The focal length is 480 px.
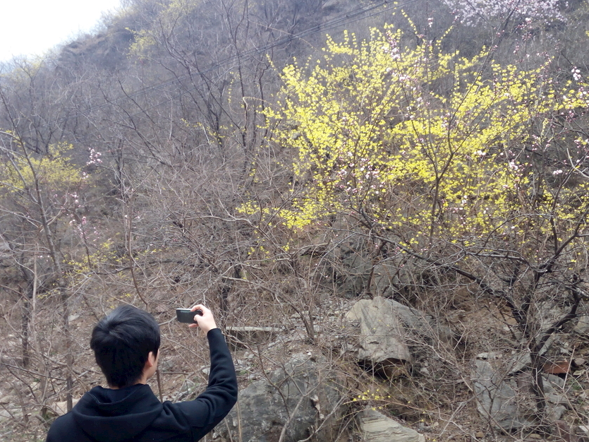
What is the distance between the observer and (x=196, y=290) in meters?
5.12

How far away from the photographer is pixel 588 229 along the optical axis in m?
4.91

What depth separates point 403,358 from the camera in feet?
19.0

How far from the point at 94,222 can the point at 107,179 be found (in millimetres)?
2418

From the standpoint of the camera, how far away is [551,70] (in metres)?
9.30

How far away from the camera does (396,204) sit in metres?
6.85

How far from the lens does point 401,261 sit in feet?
20.5

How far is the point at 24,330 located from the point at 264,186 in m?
3.92

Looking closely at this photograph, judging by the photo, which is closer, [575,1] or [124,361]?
[124,361]

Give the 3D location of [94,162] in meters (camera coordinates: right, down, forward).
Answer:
(-4.55, -1.33, 10.81)

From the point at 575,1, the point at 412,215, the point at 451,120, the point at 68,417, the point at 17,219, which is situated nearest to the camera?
the point at 68,417

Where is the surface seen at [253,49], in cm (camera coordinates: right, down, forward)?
(-94, -393, 1093)

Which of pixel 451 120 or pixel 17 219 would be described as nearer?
pixel 451 120

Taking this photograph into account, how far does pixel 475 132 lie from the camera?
664 cm

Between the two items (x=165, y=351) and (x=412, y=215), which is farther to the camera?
(x=412, y=215)

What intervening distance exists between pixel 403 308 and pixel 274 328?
1848 mm

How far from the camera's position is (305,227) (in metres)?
7.13

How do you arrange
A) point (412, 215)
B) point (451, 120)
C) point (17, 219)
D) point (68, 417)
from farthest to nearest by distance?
point (17, 219)
point (412, 215)
point (451, 120)
point (68, 417)

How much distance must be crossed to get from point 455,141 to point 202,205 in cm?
373

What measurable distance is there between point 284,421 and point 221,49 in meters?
9.06

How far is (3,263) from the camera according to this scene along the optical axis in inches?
332

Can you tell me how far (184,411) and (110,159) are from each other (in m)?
13.3

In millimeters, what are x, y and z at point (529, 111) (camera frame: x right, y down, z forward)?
(3007, -1395, 6125)
